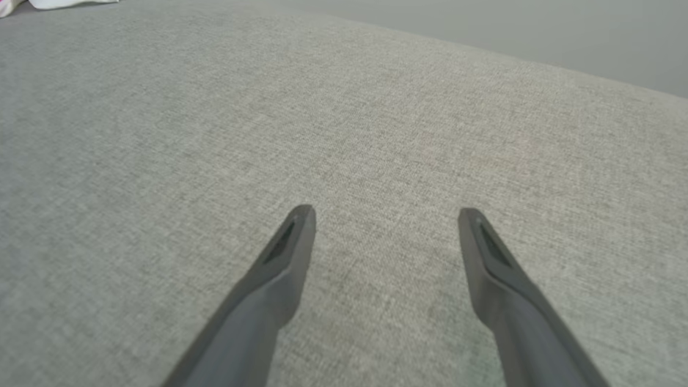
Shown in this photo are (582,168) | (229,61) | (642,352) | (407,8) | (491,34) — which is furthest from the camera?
(407,8)

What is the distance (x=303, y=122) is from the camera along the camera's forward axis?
0.175m

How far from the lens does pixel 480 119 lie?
0.578ft

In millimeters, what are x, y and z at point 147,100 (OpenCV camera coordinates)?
(-103, -49, 194)

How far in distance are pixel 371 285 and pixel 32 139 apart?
0.575 ft

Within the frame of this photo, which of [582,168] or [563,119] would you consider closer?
[582,168]

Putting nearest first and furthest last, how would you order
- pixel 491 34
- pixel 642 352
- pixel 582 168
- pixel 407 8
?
pixel 642 352
pixel 582 168
pixel 491 34
pixel 407 8

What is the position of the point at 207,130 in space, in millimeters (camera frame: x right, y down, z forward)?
(-63, -29, 172)

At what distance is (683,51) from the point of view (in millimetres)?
333

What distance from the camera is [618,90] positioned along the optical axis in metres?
0.202

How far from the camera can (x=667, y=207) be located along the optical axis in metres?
0.129

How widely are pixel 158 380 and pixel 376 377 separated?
56mm

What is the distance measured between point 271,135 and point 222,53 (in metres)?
0.105

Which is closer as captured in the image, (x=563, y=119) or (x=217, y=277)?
(x=217, y=277)

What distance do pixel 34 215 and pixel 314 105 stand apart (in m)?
0.122

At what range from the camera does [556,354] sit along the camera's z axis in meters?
0.062

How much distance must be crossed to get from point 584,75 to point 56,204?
28.8 centimetres

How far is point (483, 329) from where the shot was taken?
99 millimetres

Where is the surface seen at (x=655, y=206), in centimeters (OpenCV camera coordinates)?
(12.3, 0.5, 13.0)

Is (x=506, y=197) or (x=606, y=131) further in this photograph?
(x=606, y=131)

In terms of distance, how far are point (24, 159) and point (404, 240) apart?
0.556 ft

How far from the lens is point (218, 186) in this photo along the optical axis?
0.144 meters

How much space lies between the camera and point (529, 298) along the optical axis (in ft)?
0.237
